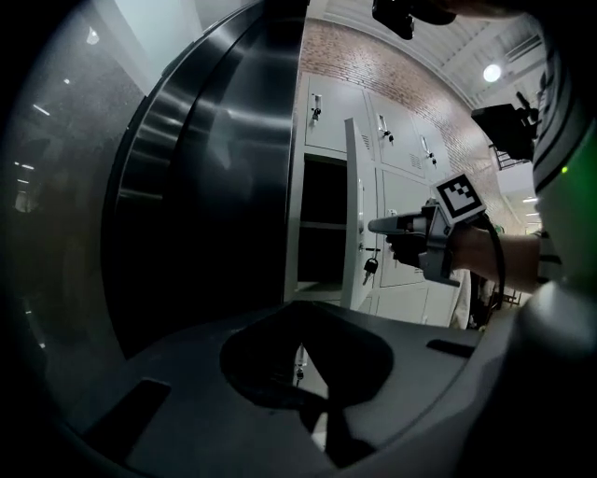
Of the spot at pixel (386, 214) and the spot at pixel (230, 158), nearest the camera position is the spot at pixel (230, 158).
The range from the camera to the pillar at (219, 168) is 19.9 centimeters.
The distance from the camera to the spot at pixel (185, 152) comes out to 18.7 centimeters.
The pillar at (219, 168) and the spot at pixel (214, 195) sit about 4.7 centimeters from each other.
